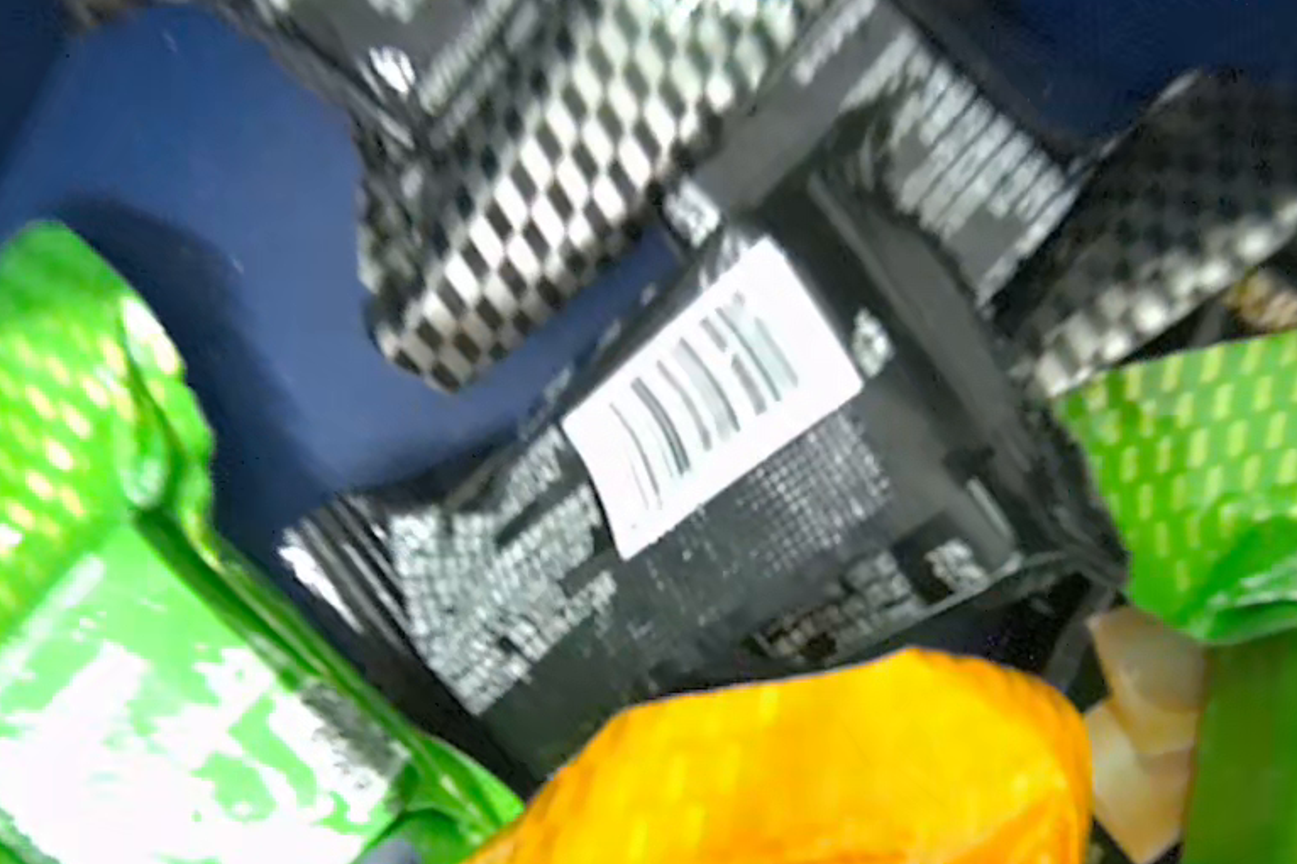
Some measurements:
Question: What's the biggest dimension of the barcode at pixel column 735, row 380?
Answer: 2.6cm

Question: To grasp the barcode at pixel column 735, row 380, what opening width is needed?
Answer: 1.4cm

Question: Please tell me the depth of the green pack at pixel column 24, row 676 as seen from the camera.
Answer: 11.9cm

